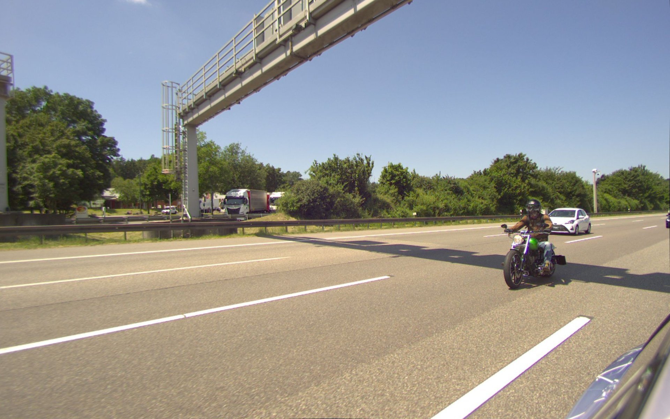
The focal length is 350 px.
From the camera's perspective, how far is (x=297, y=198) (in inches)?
1099

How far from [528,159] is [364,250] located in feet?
194

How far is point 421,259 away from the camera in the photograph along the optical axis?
9675 millimetres

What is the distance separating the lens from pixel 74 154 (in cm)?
4470

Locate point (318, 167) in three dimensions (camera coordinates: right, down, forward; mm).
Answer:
(-1050, -3302, 31330)

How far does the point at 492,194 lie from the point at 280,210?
104ft

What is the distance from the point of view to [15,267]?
8.33 meters

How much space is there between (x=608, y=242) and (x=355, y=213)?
18.8m

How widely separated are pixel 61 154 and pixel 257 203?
80.2 ft

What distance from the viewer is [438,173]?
147 feet

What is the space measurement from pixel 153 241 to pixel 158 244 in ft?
3.33

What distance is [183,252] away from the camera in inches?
442

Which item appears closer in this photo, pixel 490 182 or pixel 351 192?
pixel 351 192

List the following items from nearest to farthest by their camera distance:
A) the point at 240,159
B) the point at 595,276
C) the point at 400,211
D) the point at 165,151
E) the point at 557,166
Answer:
the point at 595,276 < the point at 165,151 < the point at 400,211 < the point at 240,159 < the point at 557,166

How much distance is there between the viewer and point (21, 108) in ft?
169

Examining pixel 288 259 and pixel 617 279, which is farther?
pixel 288 259

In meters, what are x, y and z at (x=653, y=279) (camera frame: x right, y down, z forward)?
(6.75, 1.49, 7.23)

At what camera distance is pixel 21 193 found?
41.0 metres

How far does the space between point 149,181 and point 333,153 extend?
3843 cm

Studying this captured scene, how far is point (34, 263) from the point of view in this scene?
29.4 ft

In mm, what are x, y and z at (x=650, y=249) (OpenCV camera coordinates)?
(11483, 1532, 12436)

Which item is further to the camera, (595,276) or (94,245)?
(94,245)

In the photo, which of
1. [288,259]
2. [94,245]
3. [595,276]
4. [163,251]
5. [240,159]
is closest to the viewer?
[595,276]
